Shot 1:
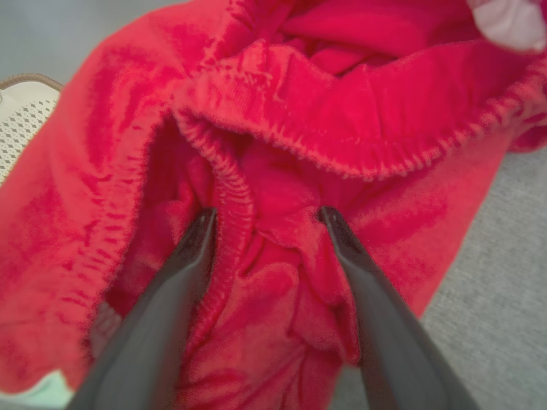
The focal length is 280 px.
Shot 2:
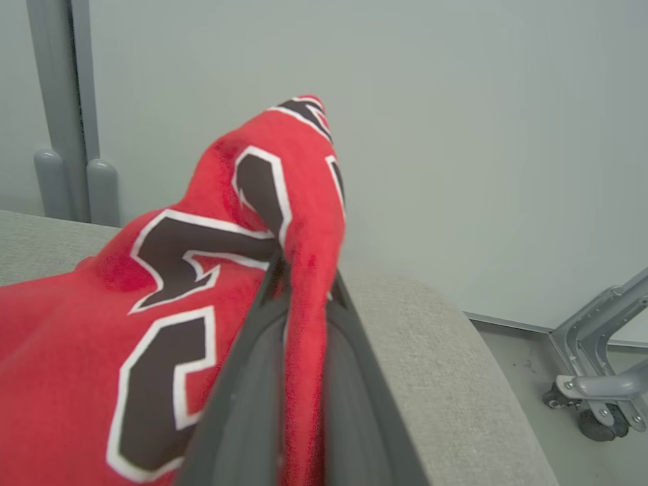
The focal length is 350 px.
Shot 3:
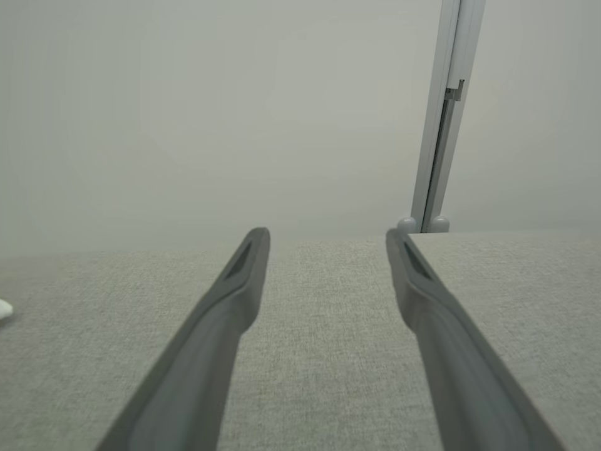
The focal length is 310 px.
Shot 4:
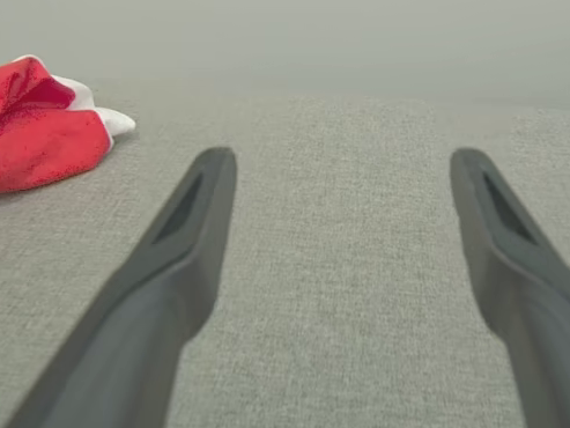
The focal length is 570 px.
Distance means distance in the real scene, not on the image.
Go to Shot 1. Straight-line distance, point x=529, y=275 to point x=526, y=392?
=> ~33 mm.
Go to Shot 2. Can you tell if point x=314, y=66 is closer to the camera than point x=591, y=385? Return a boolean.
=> True
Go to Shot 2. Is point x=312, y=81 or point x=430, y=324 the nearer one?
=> Point x=430, y=324.
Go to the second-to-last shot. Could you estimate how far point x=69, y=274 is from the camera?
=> ~272 mm.
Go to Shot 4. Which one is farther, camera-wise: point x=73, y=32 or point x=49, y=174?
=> Point x=73, y=32.
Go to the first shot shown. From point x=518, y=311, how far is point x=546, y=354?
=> ~13 mm.
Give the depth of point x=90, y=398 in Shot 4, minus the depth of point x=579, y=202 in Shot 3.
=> -518 mm.
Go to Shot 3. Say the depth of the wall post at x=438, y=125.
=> ~523 mm.
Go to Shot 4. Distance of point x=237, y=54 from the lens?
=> ~717 mm.
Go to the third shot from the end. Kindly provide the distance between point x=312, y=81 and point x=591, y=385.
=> ~727 mm.
